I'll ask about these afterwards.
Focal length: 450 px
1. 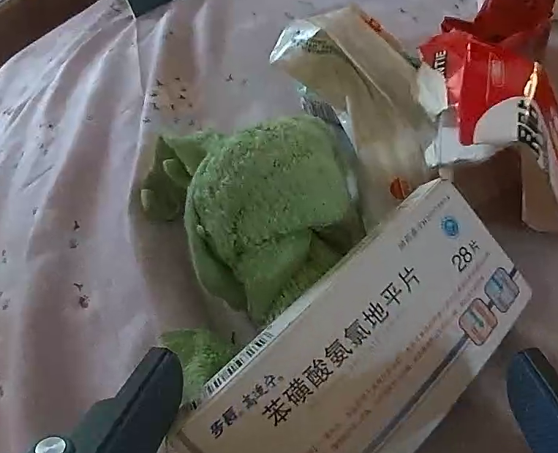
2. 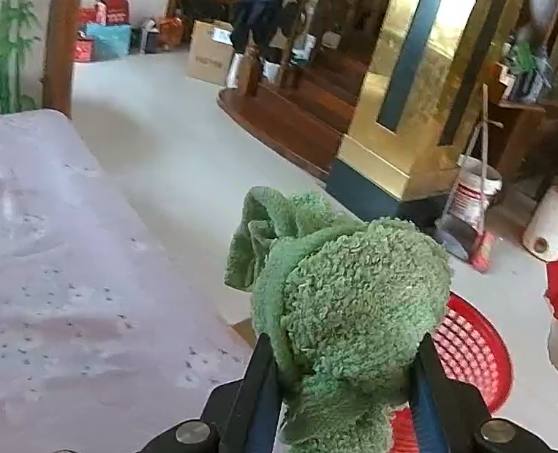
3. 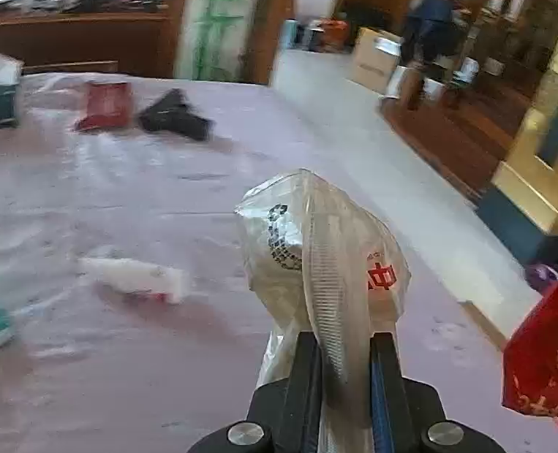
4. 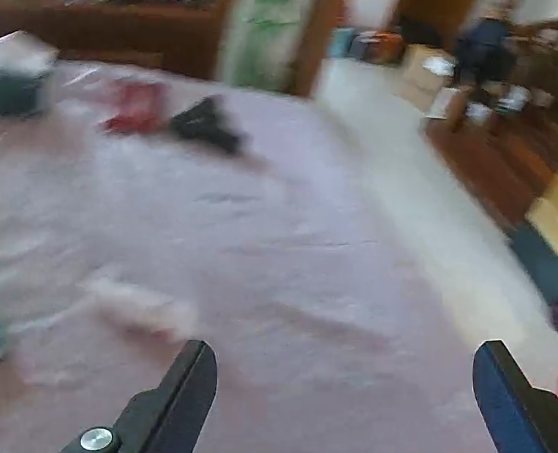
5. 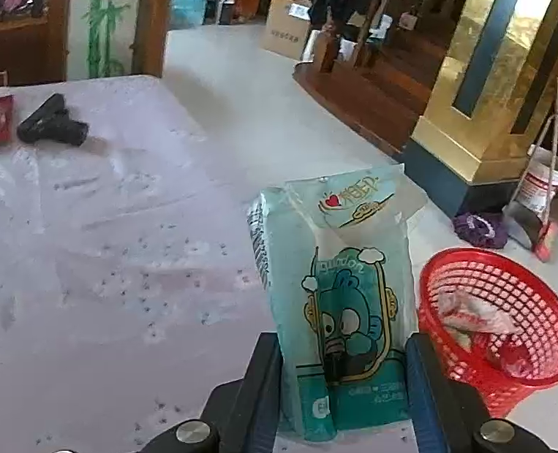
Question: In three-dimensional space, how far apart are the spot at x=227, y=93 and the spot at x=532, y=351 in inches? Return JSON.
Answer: {"estimate_in": 101.9}

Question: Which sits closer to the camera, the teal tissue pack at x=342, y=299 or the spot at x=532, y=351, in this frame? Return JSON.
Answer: {"estimate": "teal tissue pack at x=342, y=299"}

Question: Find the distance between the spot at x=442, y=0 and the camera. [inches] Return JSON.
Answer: {"estimate_in": 120.7}

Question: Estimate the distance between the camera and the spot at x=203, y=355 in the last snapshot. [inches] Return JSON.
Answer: {"estimate_in": 14.5}

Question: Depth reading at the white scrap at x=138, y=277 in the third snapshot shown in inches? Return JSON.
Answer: {"estimate_in": 14.5}

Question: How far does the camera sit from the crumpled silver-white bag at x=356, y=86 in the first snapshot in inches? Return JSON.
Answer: {"estimate_in": 7.3}

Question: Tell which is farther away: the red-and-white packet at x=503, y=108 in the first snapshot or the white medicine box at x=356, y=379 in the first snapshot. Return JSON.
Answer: {"estimate": "red-and-white packet"}

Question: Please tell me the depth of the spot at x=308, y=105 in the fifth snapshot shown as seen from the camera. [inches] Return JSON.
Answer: {"estimate_in": 112.6}

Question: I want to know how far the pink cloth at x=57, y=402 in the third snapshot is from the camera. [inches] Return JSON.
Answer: {"estimate_in": 11.1}

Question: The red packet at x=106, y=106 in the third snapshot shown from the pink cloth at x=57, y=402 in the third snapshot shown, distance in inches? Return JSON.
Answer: {"estimate_in": 18.9}

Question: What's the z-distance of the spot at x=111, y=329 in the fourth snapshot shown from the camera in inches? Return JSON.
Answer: {"estimate_in": 14.0}

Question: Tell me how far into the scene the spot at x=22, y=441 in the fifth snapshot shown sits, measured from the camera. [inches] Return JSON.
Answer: {"estimate_in": 10.7}

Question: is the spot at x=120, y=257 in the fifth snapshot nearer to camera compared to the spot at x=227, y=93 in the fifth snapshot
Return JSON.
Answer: {"estimate": true}

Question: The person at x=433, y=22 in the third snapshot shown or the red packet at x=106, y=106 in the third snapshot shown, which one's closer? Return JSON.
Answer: {"estimate": "red packet"}

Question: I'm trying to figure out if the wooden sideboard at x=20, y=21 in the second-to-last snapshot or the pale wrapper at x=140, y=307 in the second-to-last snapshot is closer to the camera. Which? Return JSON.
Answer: {"estimate": "pale wrapper"}

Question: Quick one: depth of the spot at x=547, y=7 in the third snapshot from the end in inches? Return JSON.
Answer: {"estimate_in": 109.2}

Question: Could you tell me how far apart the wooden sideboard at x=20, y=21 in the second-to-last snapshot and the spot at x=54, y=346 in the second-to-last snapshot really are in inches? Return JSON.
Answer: {"estimate_in": 29.9}

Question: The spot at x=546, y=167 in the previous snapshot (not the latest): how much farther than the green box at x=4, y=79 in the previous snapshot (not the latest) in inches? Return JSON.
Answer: {"estimate_in": 74.3}

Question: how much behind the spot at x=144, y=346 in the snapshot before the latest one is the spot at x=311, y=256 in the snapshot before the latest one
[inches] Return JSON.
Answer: {"estimate_in": 5.6}

